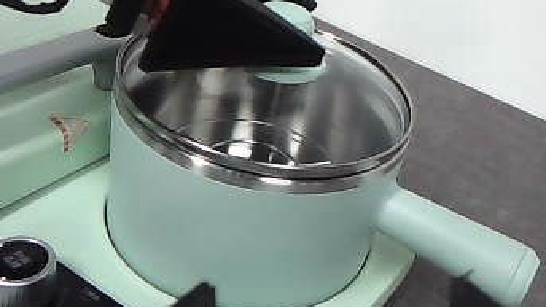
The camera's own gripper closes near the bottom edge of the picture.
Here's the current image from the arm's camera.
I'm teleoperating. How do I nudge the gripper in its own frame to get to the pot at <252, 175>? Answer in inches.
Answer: 1.4 to the left / 2.4 down / 7.2 forward
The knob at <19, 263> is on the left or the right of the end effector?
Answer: left
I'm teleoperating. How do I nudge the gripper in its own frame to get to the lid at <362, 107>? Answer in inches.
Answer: 0.7 to the right / 2.5 down / 11.1 forward
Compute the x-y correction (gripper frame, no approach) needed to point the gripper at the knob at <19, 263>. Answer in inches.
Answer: 5.6 to the left / 4.0 down
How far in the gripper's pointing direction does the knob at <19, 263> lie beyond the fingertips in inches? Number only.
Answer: 7.1
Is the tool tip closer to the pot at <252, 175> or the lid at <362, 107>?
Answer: pot
